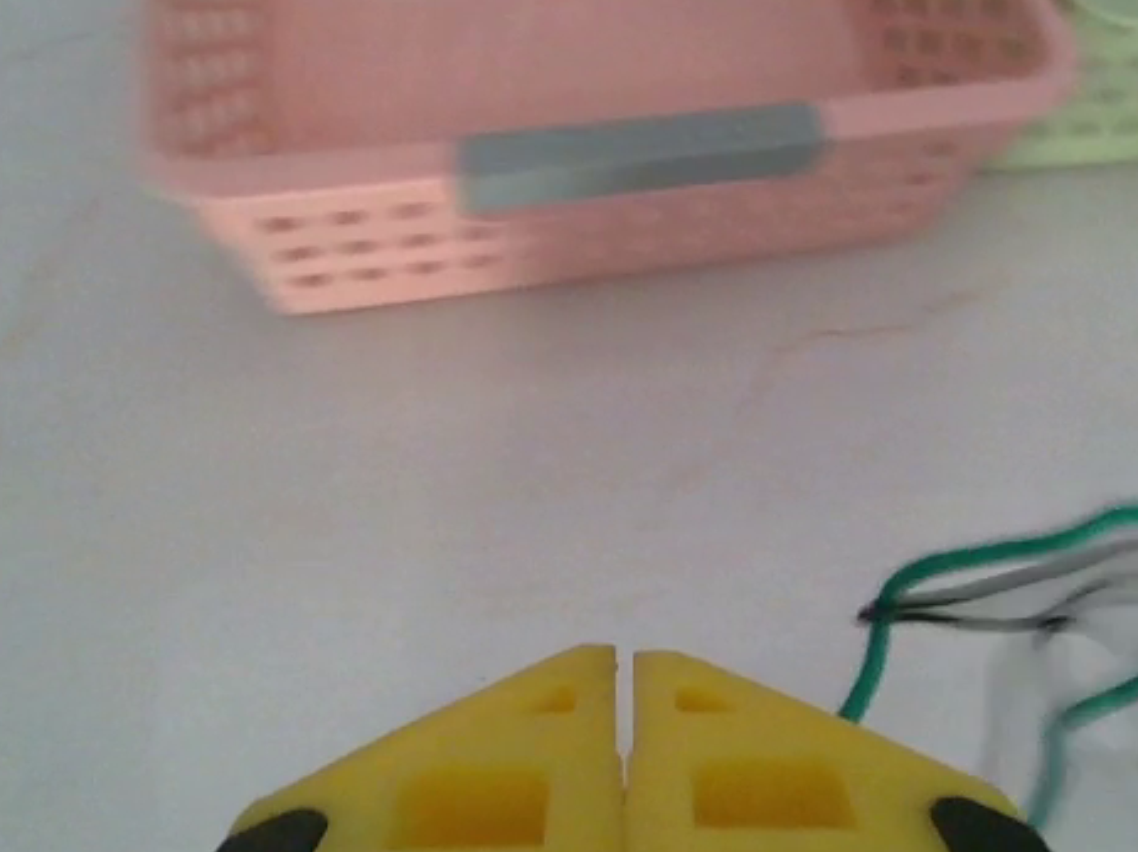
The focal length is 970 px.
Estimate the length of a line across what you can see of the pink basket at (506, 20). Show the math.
Actual size ≈ 20.8 cm
Opposite edges: (151, 32), (1067, 32)
Size in pixels = 1067 - 151 = 916 px
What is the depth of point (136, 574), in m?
0.244
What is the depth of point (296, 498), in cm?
25.4
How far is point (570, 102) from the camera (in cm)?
30.5
